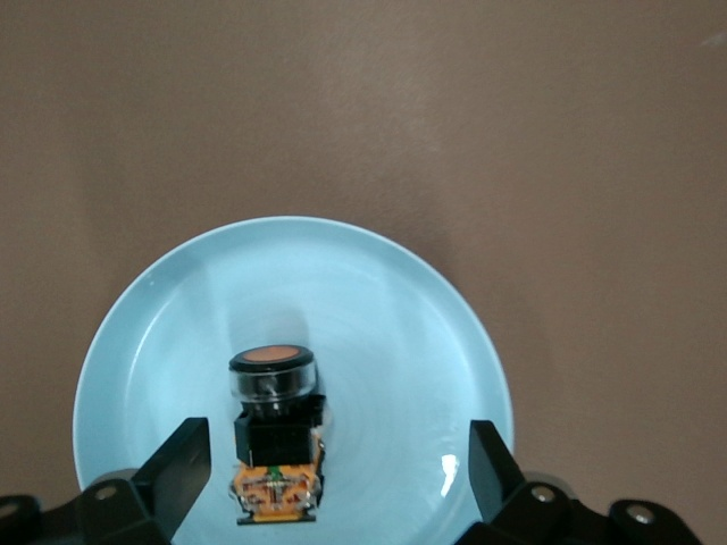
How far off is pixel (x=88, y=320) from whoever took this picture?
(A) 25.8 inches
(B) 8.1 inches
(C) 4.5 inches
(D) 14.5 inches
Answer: (B) 8.1 inches
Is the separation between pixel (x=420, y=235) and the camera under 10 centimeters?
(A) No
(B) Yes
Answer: (A) No
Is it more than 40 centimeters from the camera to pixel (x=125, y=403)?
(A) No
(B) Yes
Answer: (A) No
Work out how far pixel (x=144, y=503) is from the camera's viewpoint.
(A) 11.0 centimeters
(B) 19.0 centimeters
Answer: (A) 11.0 centimeters
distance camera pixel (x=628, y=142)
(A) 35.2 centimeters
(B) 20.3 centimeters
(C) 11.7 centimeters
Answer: (B) 20.3 centimeters
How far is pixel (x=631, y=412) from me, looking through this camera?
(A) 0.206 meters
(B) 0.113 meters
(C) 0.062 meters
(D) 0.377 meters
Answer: (A) 0.206 meters
